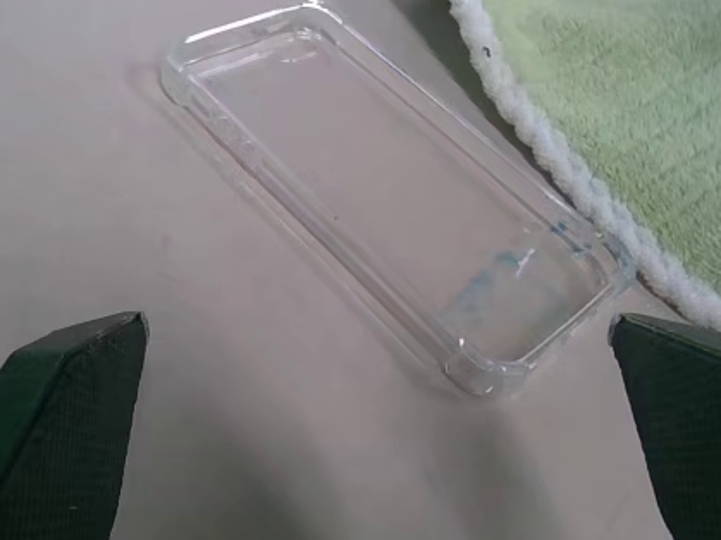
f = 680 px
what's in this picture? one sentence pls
A clear plastic phone case lies on a plain light surface next to a green cloth with a white edge, with dark gripper fingers at both sides of the view.

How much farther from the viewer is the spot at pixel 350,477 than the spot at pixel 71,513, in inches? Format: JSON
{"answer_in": 1.9}

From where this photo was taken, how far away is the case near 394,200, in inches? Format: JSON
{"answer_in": 6.6}

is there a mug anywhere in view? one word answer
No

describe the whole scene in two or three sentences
A transparent phone case with some blue marks near one end rests diagonally on a smooth grayish-pink surface. A light green fuzzy cloth with white stitched trim covers the top right corner. Two dark green gripper fingers come in from the left and right edges, with nothing held between them.

